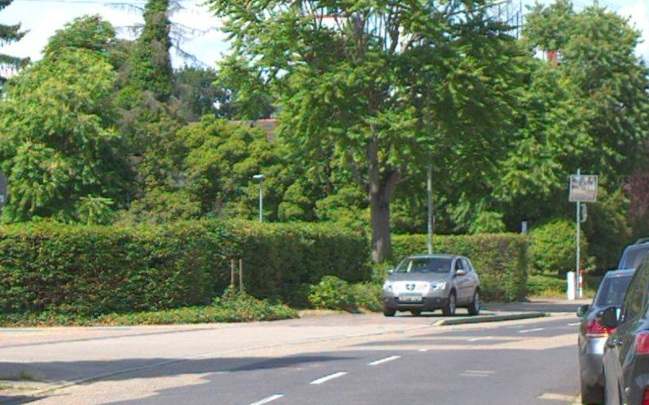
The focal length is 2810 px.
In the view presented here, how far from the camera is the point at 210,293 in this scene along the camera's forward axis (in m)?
67.6

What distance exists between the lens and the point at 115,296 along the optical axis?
66118 mm

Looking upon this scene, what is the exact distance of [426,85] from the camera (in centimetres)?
7956

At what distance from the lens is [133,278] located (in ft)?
218

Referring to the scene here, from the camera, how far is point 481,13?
80289 millimetres

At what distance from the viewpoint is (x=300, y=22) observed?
7947 cm

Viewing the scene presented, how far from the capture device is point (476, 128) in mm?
80203

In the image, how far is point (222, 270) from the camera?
67860 mm
